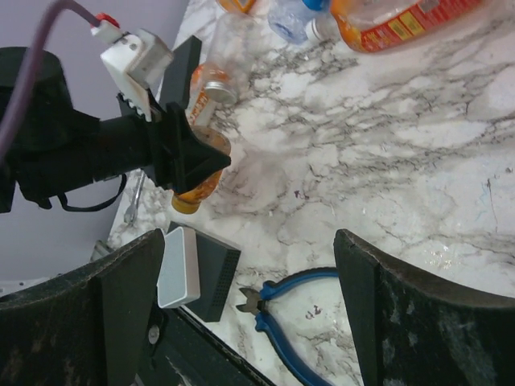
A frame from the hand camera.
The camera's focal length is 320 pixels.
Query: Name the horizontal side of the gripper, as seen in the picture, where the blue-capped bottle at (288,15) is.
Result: right
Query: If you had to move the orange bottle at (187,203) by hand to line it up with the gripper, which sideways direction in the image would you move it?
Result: right
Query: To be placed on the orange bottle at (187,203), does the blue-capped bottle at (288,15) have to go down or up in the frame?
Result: down
